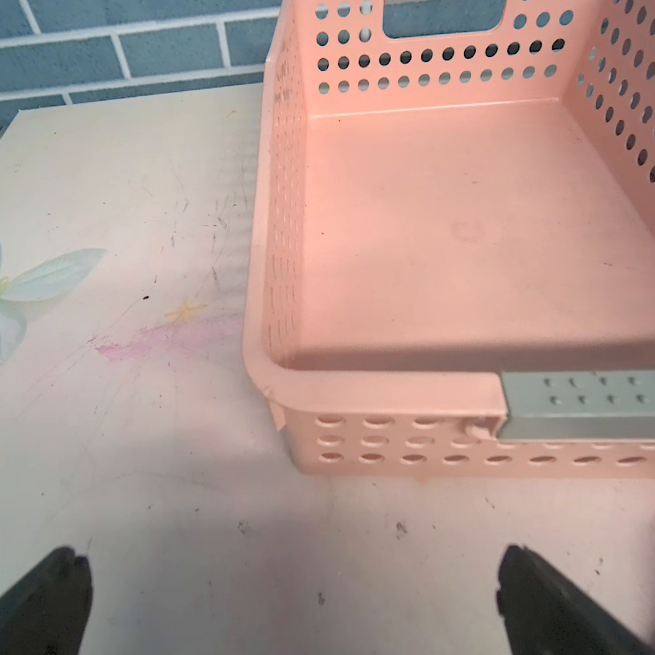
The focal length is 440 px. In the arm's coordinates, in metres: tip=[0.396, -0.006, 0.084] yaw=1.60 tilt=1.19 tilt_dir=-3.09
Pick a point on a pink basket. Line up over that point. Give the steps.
Pink basket: at (577, 203)
Going straight down, the gripper lands at: (310, 609)
Offset right in the picture ≈ 0.162 m
Offset up in the picture ≈ 0.184 m
Picture right, in the arm's axes = (cos(yaw), sin(yaw)) = (cos(1.60), sin(1.60)) = (-0.029, 1.000)
Picture up, in the arm's axes = (-sin(yaw), cos(yaw)) = (-1.000, -0.029)
Move = offset right · picture right + offset up · picture up = 0.162 · (-0.029, 1.000) + 0.184 · (-1.000, -0.029) = (-0.189, 0.157) m
New position = tip + move = (0.396, -0.006) + (-0.189, 0.157) = (0.207, 0.151) m
Distance to move = √((-0.189)² + 0.157²) = 0.246 m
Lined up already (within 0.02 m)? 0.246 ≥ 0.02, so no
